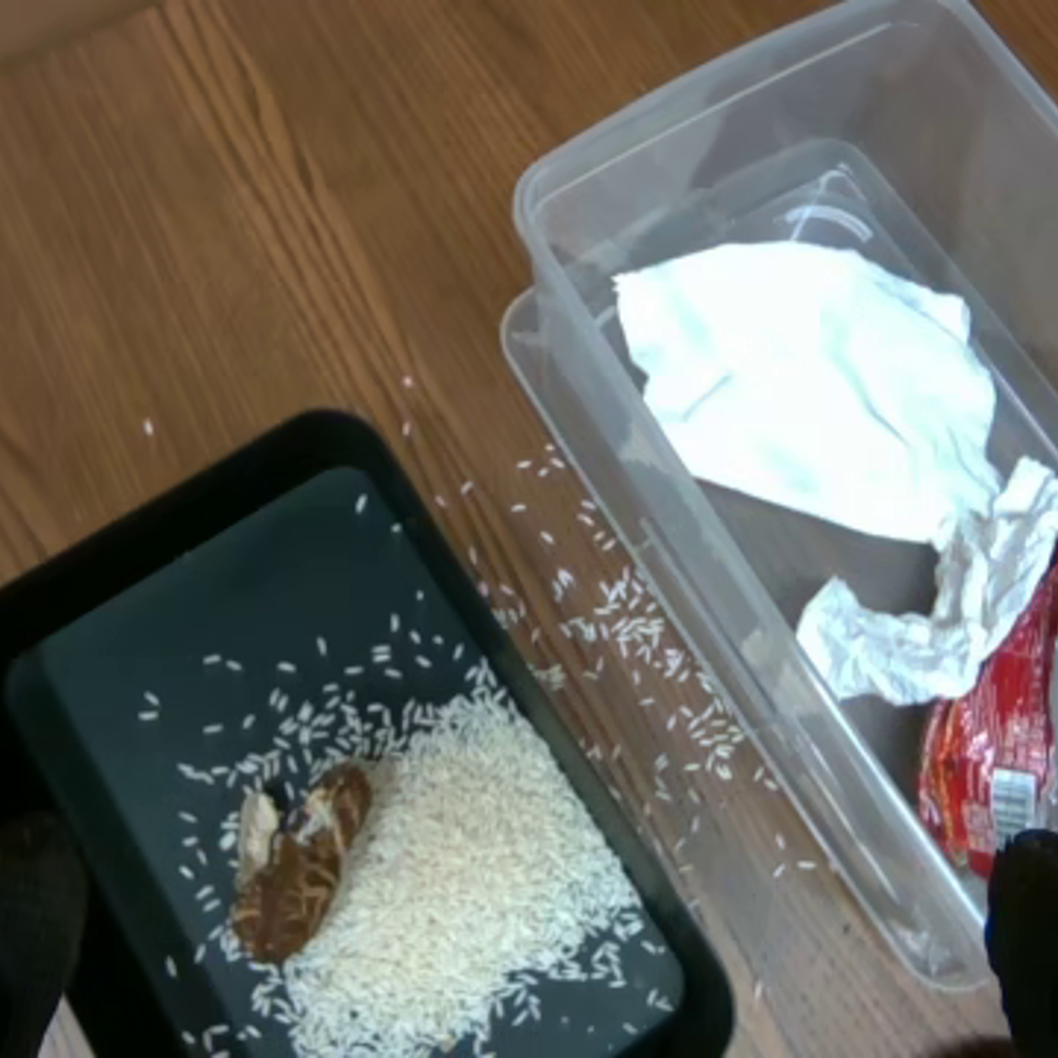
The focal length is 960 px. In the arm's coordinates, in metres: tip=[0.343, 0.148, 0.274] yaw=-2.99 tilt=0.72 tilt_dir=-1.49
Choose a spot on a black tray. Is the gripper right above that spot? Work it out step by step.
Black tray: at (248, 568)
Going straight down, the gripper lands at: (496, 809)
Error right in the picture ≈ -0.101 m
Error up in the picture ≈ 0.092 m
Picture right, in the arm's axes = (cos(yaw), sin(yaw)) = (cos(-2.99), sin(-2.99)) = (-0.989, -0.151)
Picture up, in the arm's axes = (-sin(yaw), cos(yaw)) = (0.151, -0.989)
Move = error right × picture right + error up × picture up = -0.101 × (-0.989, -0.151) + 0.092 × (0.151, -0.989) = (0.114, -0.076) m
Goal = tip + move = (0.343, 0.148) + (0.114, -0.076) = (0.457, 0.072) m
Distance to move = √(0.114² + (-0.076)²) = 0.137 m
Lined up (within 0.02 m)? 0.137 ≥ 0.02, so no
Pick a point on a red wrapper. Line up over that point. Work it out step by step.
Red wrapper: at (985, 780)
Going straight down, the gripper lands at: (496, 809)
Error right in the picture ≈ 0.184 m
Error up in the picture ≈ 0.011 m
Picture right, in the arm's axes = (cos(yaw), sin(yaw)) = (cos(-2.99), sin(-2.99)) = (-0.989, -0.151)
Picture up, in the arm's axes = (-sin(yaw), cos(yaw)) = (0.151, -0.989)
Move = error right × picture right + error up × picture up = 0.184 × (-0.989, -0.151) + 0.011 × (0.151, -0.989) = (-0.180, -0.039) m
Goal = tip + move = (0.343, 0.148) + (-0.180, -0.039) = (0.163, 0.109) m
Distance to move = √((-0.180)² + (-0.039)²) = 0.184 m
Lined up before moving (within 0.02 m)? 0.184 ≥ 0.02, so no
